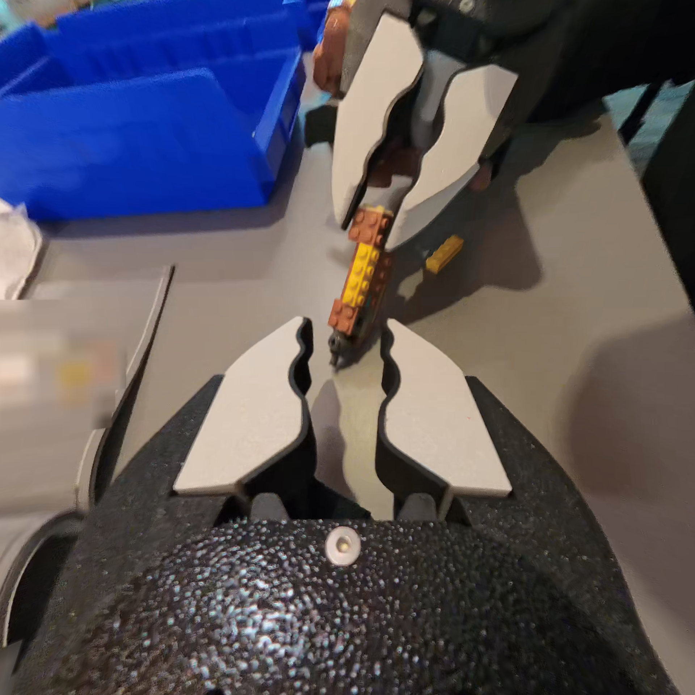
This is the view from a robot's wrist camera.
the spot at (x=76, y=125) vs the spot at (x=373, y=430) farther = spot at (x=76, y=125)
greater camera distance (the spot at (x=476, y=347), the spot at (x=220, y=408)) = spot at (x=476, y=347)
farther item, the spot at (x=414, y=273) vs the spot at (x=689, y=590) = spot at (x=414, y=273)
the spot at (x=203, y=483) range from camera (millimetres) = 62
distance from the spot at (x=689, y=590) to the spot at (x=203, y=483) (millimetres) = 190
